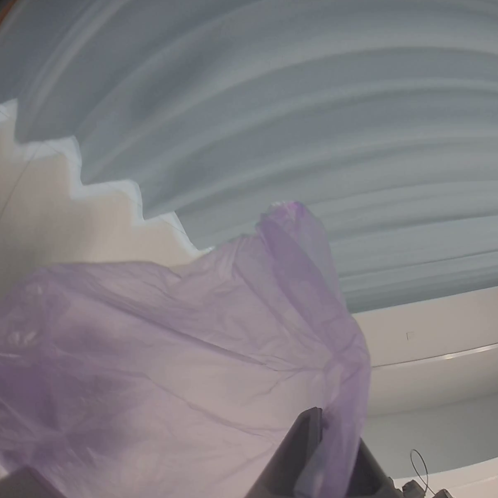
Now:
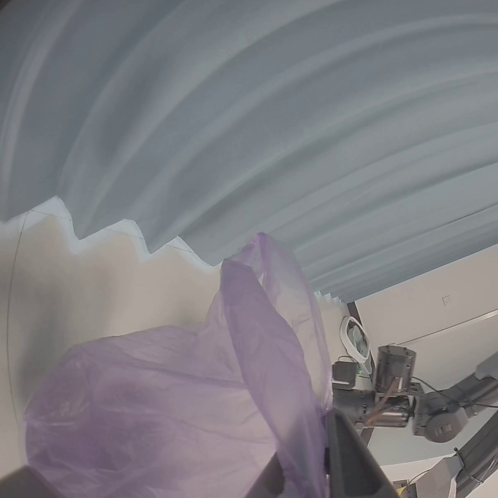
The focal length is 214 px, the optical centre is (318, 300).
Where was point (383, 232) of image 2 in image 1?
[365, 258]
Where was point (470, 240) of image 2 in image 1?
[443, 284]
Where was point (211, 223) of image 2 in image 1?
[209, 207]
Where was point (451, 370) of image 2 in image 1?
[403, 402]
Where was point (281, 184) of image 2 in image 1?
[285, 190]
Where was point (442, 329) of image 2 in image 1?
[401, 362]
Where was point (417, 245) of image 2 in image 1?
[393, 277]
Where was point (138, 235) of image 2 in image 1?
[136, 200]
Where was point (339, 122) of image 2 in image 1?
[353, 149]
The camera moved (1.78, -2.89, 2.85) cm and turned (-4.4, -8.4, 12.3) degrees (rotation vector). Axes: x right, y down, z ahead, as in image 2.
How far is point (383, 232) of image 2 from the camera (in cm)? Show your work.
Match in image 1: (365, 258)
Lens distortion: small
With the camera's turn undone = (365, 258) rotated by (4.4, 8.4, -12.3) degrees = (388, 225)
Parallax in y = 225 − 232 = -7 px, too small to triangulate
Depth ≈ 88.8 cm
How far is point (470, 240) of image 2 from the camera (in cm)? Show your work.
Match in image 1: (443, 284)
Lens distortion: too large to triangulate
Depth ≈ 139.6 cm
